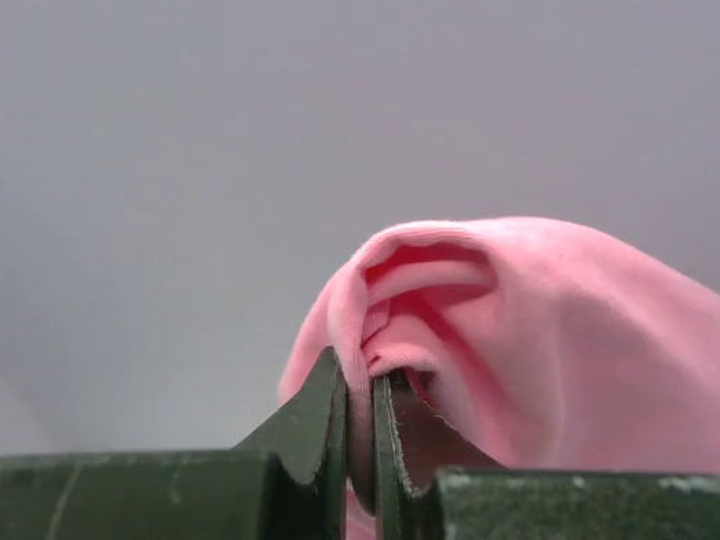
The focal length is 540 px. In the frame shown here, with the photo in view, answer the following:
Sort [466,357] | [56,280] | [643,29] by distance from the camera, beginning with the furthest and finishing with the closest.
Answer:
[56,280]
[643,29]
[466,357]

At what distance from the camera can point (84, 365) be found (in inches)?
31.10

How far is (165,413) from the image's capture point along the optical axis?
821 millimetres

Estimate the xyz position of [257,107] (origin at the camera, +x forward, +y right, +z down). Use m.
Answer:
(0.531, -0.100, -0.157)

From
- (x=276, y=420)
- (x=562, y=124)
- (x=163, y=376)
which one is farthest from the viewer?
(x=163, y=376)

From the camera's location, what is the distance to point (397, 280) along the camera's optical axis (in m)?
0.127

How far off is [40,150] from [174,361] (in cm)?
31.4

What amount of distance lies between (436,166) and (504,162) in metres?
0.064

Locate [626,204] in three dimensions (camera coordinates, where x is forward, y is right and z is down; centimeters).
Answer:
(52.2, 25.9, -6.3)

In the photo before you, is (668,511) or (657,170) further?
(657,170)

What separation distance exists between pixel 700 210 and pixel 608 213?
83mm

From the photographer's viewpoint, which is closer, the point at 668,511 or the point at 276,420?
the point at 668,511

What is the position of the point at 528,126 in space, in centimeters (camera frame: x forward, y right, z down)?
(49.7, 15.5, -13.1)

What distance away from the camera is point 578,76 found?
0.466 m

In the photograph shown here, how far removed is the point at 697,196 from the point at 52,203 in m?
0.693

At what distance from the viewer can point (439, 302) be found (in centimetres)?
13.8

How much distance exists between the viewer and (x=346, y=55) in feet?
1.610

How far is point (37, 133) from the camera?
58.9cm

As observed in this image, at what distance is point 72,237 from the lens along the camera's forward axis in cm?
66.0

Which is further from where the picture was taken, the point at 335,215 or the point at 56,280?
the point at 56,280

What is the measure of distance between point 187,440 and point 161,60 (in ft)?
1.908

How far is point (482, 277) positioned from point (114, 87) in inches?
20.74

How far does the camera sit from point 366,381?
11.4 cm
